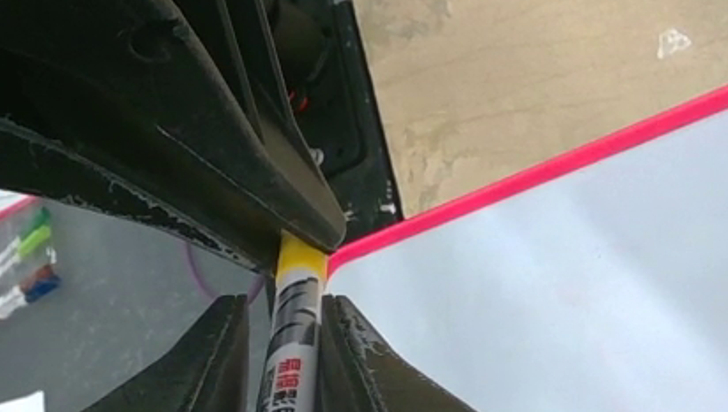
The surface at (223, 248) and the surface at (663, 163) are 13 centimetres apart.
Ranking the surface at (334, 179) and the surface at (73, 101) by depth, the farther comes out as the surface at (334, 179).
Compared with the surface at (663, 163), the surface at (477, 315) is farther from the lens by 4 centimetres.
The direct distance between the surface at (73, 101) and the surface at (472, 372) works out to 18 centimetres.
Seen from the camera, the surface at (223, 248) lies at a depth of 17 centimetres.
When the surface at (108, 106) and the surface at (472, 372) are compared by camera distance, the farther is the surface at (472, 372).
